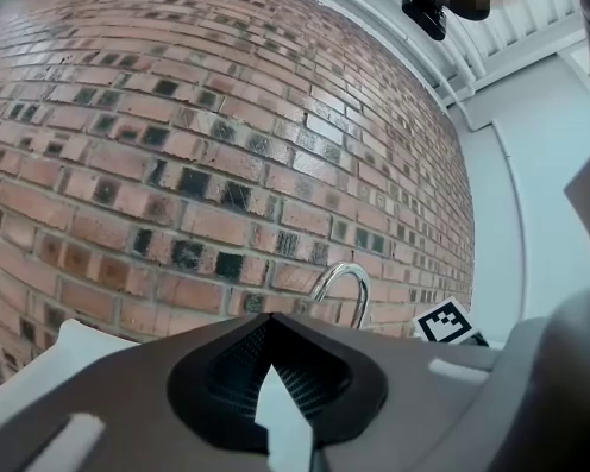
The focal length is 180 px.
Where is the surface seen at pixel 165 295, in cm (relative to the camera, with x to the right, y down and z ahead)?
(-20.4, 9.9, 23.6)

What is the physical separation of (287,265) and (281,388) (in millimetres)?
252

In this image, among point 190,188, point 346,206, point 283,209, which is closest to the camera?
point 190,188

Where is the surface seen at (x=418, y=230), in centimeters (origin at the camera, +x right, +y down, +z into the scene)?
(44.3, -1.9, 59.8)

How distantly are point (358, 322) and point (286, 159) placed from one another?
0.357m

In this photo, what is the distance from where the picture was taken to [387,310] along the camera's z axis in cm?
49.1

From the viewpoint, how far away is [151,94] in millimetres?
225

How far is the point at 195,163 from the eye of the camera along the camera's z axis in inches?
10.65

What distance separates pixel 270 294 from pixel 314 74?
0.608m

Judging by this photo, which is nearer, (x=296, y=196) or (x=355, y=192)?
(x=296, y=196)

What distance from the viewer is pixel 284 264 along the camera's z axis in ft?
1.122

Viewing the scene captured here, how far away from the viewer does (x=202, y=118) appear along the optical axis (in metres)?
0.276

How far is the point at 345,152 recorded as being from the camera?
44.3 cm

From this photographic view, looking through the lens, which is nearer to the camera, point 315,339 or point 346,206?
point 315,339

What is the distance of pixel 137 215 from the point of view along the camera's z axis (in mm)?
220

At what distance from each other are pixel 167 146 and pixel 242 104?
18.4 cm

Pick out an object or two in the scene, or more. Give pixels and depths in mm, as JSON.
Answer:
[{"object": "chrome curved faucet", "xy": [364, 287], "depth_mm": 329}]

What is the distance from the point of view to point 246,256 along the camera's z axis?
30.7 centimetres
